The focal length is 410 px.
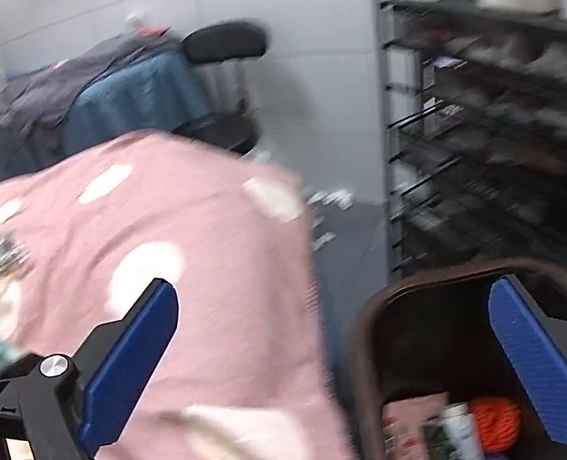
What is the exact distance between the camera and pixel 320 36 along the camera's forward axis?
3.819ft

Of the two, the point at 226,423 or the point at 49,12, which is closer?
the point at 226,423

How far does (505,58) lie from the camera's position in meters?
0.433

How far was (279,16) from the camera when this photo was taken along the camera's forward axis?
1.169 meters

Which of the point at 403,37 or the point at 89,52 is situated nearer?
the point at 403,37

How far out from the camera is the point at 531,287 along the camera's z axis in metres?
0.327

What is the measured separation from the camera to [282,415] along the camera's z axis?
20.8cm

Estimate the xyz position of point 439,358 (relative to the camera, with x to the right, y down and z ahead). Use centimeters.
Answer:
(16.6, 14.7, 40.7)

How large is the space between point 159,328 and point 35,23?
2193 mm

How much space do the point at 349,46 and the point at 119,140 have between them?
35.40 inches

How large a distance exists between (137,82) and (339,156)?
2.446 feet

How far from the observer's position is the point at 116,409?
0.081 metres

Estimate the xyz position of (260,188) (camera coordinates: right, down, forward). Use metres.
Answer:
(-0.025, -0.044, 0.435)

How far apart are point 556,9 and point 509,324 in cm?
51.6

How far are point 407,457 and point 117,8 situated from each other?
1700 mm

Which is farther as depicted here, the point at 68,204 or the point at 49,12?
the point at 49,12

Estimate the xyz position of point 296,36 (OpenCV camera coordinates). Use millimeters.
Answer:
(30, -617, 1194)

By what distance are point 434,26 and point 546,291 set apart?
428mm

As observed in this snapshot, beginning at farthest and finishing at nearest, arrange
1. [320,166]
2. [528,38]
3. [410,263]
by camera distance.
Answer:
1. [320,166]
2. [410,263]
3. [528,38]

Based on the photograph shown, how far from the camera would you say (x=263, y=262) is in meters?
0.335

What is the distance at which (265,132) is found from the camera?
4.827 feet

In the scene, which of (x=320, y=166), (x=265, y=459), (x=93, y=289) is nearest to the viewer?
(x=265, y=459)

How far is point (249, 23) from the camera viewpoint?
1.130 metres
